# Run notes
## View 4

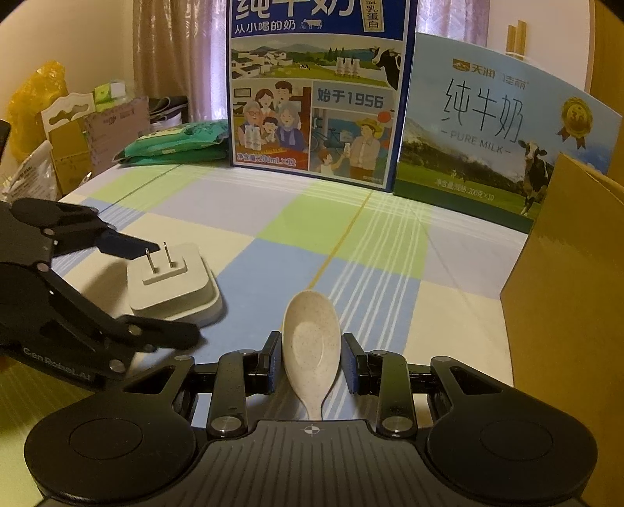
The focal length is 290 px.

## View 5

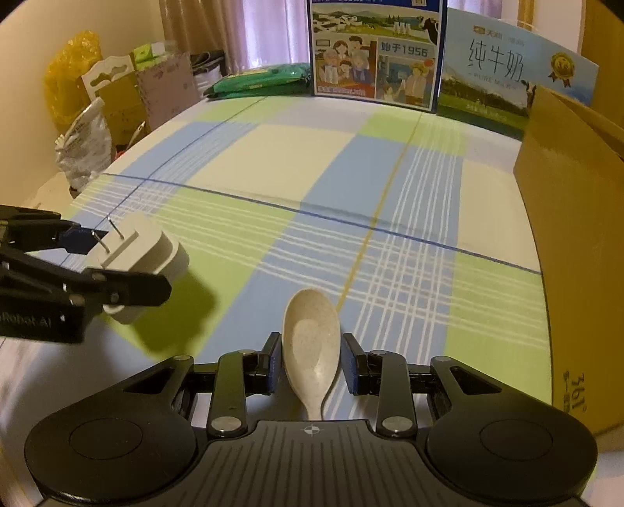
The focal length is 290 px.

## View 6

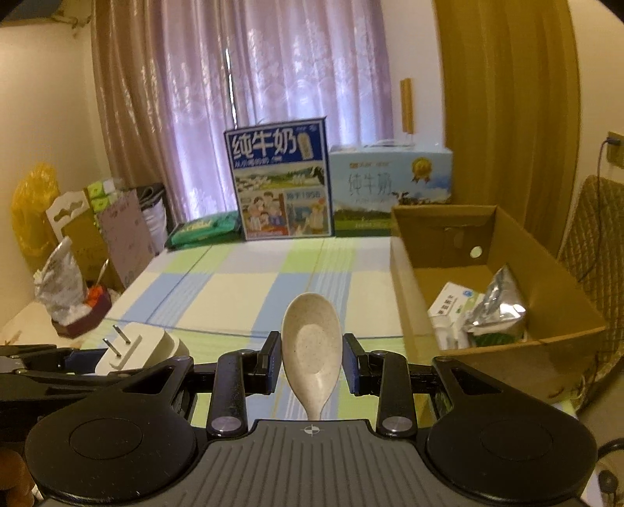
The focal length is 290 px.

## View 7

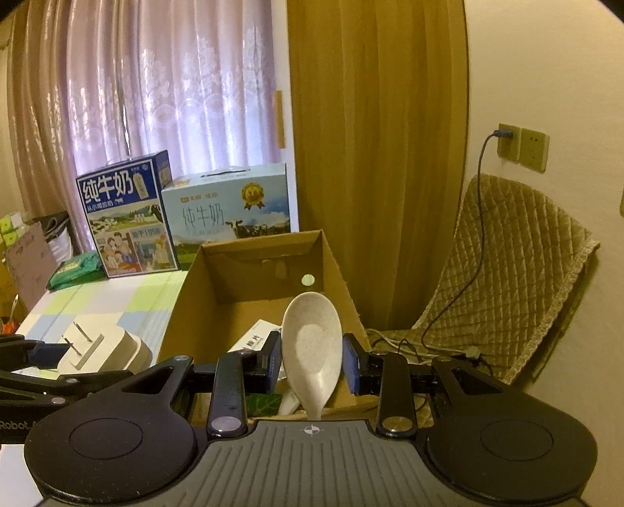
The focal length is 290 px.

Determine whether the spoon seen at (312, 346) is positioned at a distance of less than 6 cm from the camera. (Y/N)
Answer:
N.
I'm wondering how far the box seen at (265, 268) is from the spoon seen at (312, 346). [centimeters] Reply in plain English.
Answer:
That's roughly 37.8 cm.
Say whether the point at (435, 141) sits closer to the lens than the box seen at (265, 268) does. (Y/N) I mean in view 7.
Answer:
N.
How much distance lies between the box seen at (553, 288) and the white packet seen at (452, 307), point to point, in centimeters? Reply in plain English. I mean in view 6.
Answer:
Somewhere around 16.0 cm.
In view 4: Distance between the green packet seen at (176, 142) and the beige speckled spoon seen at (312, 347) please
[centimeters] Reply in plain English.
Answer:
I'd say 38.4 cm.
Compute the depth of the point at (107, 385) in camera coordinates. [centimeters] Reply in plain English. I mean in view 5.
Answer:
15.8 cm.
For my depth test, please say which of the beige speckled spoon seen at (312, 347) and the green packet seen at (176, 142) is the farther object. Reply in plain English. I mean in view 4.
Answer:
It's the green packet.
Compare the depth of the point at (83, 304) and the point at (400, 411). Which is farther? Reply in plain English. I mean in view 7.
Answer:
Farther: the point at (83, 304)
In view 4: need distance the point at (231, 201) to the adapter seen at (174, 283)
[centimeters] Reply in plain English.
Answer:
I get 16.4 cm.
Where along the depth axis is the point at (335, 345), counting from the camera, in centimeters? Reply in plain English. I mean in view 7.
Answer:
Estimated at 14.4 cm.
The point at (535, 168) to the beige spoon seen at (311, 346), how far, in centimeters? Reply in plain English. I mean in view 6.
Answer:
Just about 90.0 cm.
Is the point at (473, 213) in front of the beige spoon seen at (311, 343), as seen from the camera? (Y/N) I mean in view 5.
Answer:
N.
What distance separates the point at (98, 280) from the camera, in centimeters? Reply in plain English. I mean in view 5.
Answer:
It's 10.7 cm away.
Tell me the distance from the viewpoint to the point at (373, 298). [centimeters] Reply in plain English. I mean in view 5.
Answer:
The depth is 19.8 cm.
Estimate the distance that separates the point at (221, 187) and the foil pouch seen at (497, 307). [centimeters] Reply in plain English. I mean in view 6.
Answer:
I get 161.9 cm.
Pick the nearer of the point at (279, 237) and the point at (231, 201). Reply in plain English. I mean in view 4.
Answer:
That's the point at (279, 237).
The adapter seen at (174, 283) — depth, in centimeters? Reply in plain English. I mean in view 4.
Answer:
About 16.9 cm.
